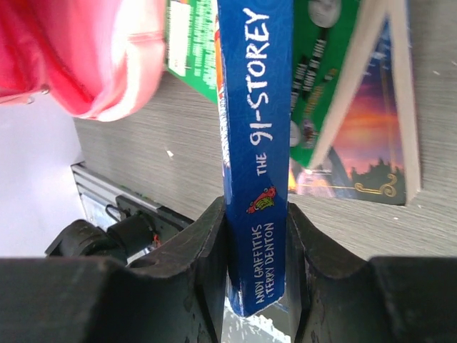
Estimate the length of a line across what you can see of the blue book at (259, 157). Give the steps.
Physical size ≈ 2.3 cm
Edges: (222, 157), (288, 158)
Size in pixels = √((288 − 222)² + (158 − 157)²) = 66 px
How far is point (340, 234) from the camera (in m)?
0.306
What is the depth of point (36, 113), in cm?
63.6
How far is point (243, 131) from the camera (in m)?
0.101
